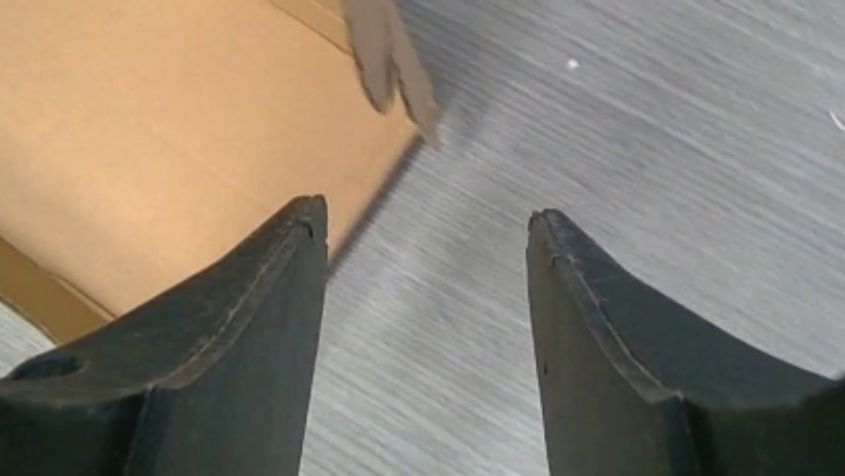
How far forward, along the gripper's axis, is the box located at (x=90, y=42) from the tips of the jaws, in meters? 0.138 m in the pointing direction.
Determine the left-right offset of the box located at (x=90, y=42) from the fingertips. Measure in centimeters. That's 13.0 cm left.
